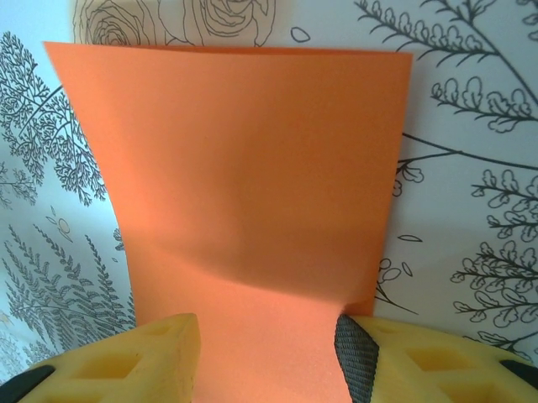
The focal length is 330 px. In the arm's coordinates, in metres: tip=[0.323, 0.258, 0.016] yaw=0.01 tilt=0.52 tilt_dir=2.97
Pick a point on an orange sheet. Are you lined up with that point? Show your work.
Orange sheet: pixel (247, 159)
Going straight down, the gripper lands at: (285, 313)
Error right in the image ~ -0.010 m
Error up in the image ~ 0.047 m
Image right, in the arm's axes = (cos(yaw), sin(yaw)) = (cos(0.01), sin(0.01)) = (1.000, 0.010)
Image up, in the arm's axes = (-sin(yaw), cos(yaw)) = (-0.010, 1.000)
Move = error right * image right + error up * image up = -0.010 * (1.000, 0.010) + 0.047 * (-0.010, 1.000) = (-0.010, 0.047) m
New position = tip + move = (0.323, 0.258) + (-0.010, 0.047) = (0.313, 0.305) m
Length of the move = sqrt((-0.010)**2 + 0.047**2) = 0.048 m
Lined up (within 0.02 m)? 0.048 >= 0.02, so no
